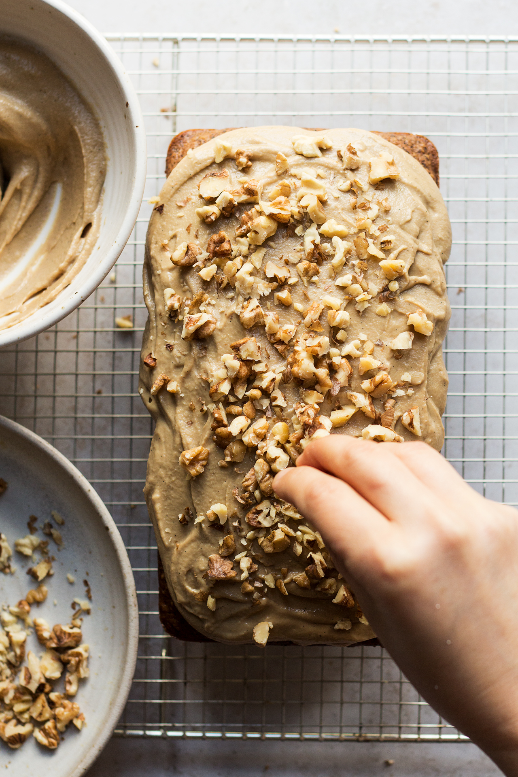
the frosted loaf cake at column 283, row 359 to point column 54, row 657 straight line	174 millimeters.
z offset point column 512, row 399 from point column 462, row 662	148 millimeters.
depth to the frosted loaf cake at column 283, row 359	336 millimeters.
